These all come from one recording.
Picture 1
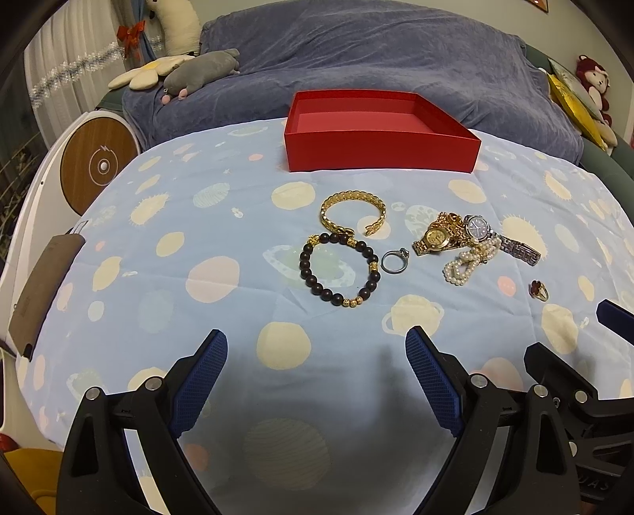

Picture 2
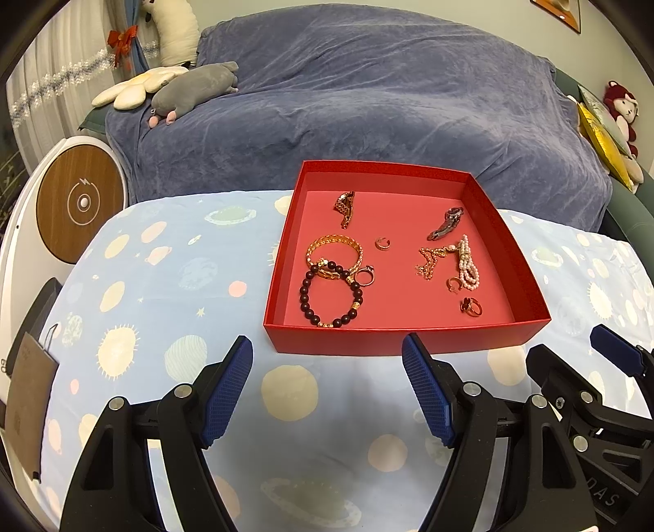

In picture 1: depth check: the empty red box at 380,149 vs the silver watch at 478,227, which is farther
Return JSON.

{"estimate": "empty red box"}

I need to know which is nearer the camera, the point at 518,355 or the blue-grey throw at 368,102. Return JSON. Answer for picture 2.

{"estimate": "point at 518,355"}

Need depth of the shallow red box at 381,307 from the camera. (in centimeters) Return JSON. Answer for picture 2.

{"estimate_cm": 22.8}

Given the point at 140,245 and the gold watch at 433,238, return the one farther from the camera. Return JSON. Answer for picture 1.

{"estimate": "point at 140,245"}

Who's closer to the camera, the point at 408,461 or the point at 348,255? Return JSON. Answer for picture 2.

{"estimate": "point at 408,461"}

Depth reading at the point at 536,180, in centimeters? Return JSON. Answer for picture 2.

{"estimate_cm": 62.6}

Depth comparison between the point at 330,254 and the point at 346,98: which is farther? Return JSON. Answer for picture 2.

{"estimate": "point at 346,98"}

